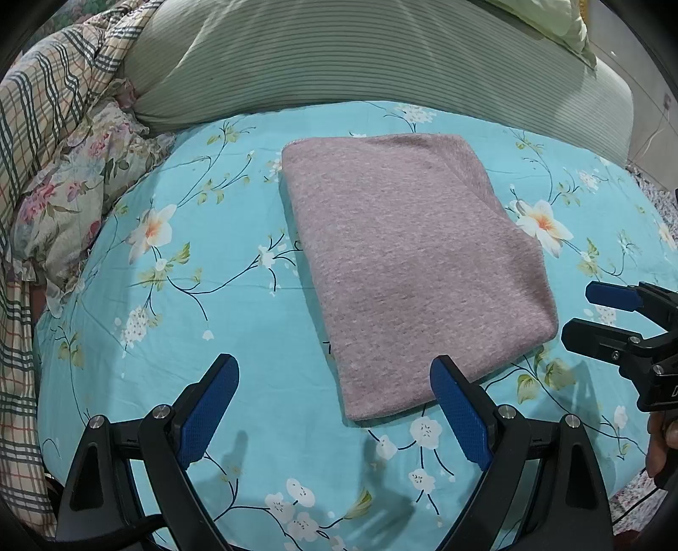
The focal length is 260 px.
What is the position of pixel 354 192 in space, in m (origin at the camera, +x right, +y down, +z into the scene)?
(0.021, -0.094, 0.255)

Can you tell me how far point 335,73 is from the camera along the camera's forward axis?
1.173ft

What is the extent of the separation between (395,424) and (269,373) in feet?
0.373

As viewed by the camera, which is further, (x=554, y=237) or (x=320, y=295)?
(x=554, y=237)

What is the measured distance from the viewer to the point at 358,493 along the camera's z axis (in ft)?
0.503

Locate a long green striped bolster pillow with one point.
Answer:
(360,59)

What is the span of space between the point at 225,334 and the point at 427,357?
18.1 centimetres

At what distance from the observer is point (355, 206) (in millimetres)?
246

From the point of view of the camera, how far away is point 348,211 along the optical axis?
0.241 meters

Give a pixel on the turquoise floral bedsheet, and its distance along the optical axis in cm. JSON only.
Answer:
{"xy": [237, 322], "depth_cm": 23.9}

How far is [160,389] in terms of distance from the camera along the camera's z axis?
0.661ft

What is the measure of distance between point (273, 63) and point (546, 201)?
1.697ft

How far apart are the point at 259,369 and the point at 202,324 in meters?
0.079

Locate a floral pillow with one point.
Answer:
(80,191)

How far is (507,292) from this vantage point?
210mm

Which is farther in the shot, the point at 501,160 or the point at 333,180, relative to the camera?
the point at 501,160

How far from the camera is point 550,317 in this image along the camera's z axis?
18.8 cm

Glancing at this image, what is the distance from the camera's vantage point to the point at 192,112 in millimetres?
393

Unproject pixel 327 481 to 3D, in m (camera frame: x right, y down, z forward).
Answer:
(-0.005, 0.152, 0.160)

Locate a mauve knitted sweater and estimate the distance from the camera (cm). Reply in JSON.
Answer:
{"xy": [406, 262], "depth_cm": 21.4}

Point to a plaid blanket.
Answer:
[46, 110]

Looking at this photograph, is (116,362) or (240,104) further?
(240,104)
